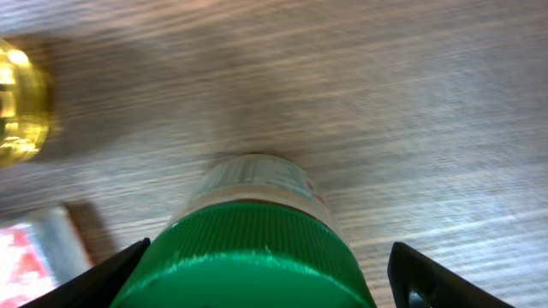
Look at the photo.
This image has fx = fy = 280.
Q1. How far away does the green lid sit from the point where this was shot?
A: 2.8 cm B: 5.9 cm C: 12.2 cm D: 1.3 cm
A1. B

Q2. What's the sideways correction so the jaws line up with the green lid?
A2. 0.4 cm to the left.

